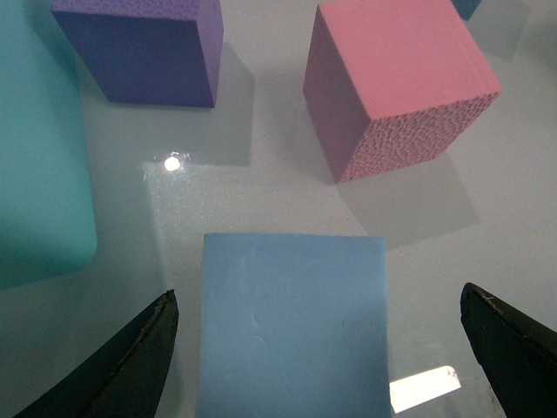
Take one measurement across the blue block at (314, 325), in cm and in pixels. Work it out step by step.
Physical size ≈ 5.5 cm
Edge pixels: (202, 325), (385, 325)
Size in the image = 385 - 202 = 183 px
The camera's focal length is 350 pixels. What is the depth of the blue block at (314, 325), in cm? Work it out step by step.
Distance = focal length × physical size / size in the image = 350 × 5.5 / 183 = 10.5 cm
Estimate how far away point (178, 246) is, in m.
0.175
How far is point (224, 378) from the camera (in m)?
0.097
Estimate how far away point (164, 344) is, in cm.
8.9
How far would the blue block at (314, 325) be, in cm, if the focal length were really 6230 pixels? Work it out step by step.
Distance = focal length × physical size / size in the image = 6230 × 5.5 / 183 = 187.2 cm
